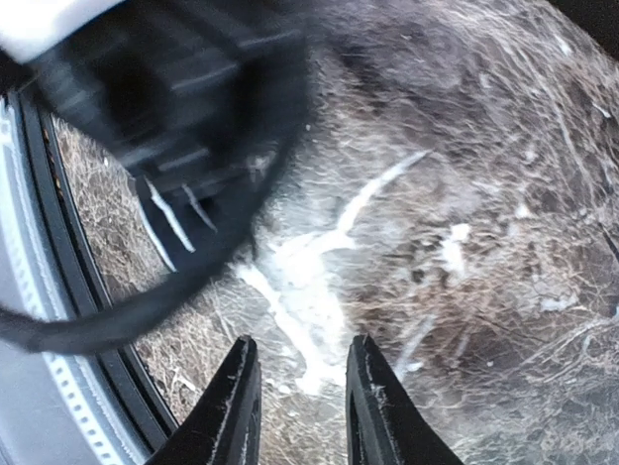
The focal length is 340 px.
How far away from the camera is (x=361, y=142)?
0.405 ft

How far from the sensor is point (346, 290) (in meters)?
0.129

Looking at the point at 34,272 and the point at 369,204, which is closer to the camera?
the point at 369,204

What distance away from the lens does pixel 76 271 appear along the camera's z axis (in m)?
0.185

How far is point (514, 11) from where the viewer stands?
99 mm

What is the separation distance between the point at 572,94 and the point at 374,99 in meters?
0.079

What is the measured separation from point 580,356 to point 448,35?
5.34 inches

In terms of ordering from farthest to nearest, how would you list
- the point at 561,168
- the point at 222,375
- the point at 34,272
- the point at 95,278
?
1. the point at 34,272
2. the point at 95,278
3. the point at 561,168
4. the point at 222,375

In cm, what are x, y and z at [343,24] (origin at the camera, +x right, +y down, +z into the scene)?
(1.4, -8.6, 12.2)

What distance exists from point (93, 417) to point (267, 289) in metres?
0.187

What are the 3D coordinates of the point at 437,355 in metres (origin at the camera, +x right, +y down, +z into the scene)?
(0.049, 0.047, 0.118)

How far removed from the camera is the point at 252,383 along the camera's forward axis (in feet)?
0.231

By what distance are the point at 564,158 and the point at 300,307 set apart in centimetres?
11.8

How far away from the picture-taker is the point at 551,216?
102 millimetres

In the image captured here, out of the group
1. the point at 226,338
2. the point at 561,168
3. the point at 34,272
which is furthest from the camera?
the point at 34,272

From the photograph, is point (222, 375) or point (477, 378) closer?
point (222, 375)

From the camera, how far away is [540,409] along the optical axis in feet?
0.340

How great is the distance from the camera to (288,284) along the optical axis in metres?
0.136

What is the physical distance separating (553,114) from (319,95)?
9.2 cm

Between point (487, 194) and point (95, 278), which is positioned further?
point (95, 278)

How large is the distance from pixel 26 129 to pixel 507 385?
365 millimetres

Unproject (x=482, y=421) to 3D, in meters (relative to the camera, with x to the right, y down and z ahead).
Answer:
(0.071, 0.077, 0.112)

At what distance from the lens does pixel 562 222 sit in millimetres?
100
